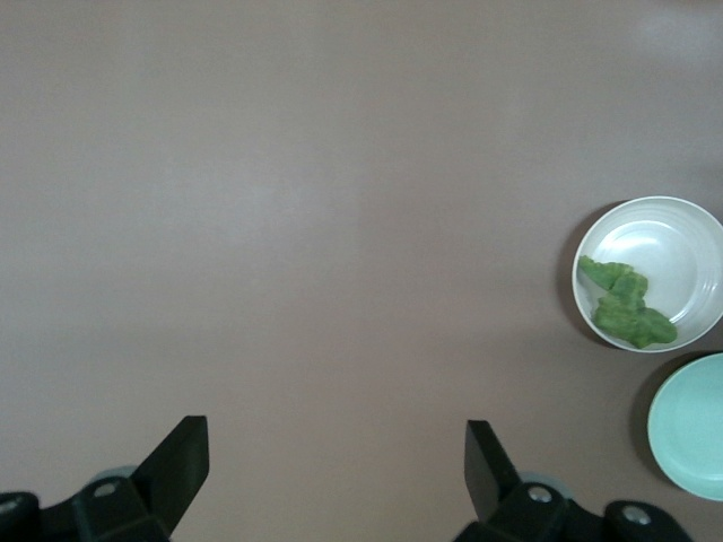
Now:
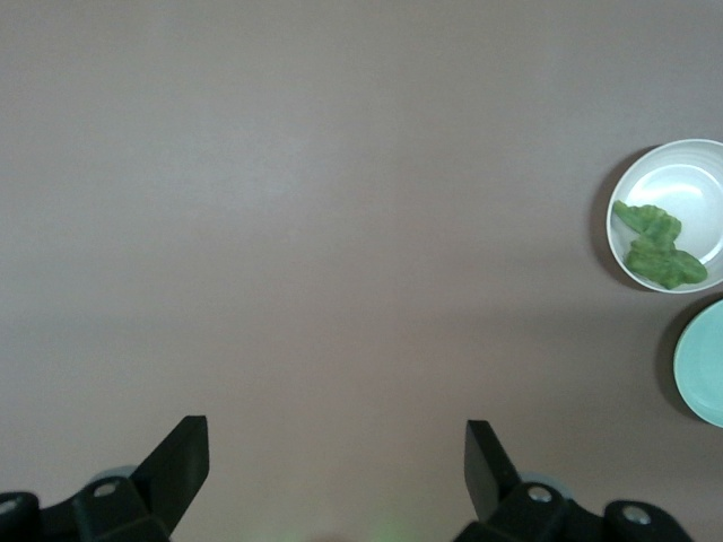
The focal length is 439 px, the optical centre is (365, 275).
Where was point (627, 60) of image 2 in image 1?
[590, 116]
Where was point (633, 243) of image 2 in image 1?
[600, 300]
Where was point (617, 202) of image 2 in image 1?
[583, 258]
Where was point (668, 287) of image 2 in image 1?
[638, 346]
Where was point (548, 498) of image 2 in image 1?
on the gripper
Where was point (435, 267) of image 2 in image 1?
[398, 319]
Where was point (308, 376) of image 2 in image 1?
[268, 428]
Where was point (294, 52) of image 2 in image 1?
[259, 103]
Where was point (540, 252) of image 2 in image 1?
[506, 306]
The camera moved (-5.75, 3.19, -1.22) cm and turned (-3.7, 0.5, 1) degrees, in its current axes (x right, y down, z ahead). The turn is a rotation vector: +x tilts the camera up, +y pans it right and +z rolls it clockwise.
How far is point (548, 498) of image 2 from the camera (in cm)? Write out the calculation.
In image 1: it moves with the camera, so can't triangulate
Depth: about 10.2 cm
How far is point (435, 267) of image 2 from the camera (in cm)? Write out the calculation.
In image 1: (398, 319)
Lens distortion: small
With the camera's turn undone = (398, 319) rotated by (3.7, -0.5, -1) degrees = (395, 290)
Disparity in x = 395 - 435 = -40 px
Pixels from centre = 395 - 365 = 30 px
Depth = (focal length * move right - pixels from centre * move ahead) / disparity = (439 * (-5.75) - 30 * (-1.22)) / (-40) = (-2524.25 - (-36.6)) / (-40) = -2487.65 / (-40) = 62.2 cm
